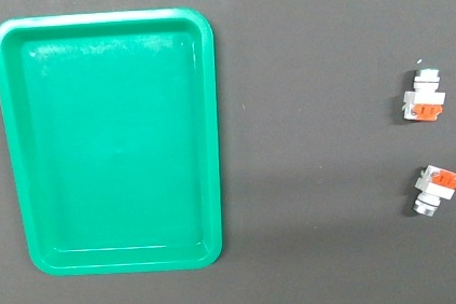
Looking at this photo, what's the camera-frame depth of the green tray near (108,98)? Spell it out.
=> Fifty-three centimetres
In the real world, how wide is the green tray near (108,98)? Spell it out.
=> Twenty-six centimetres
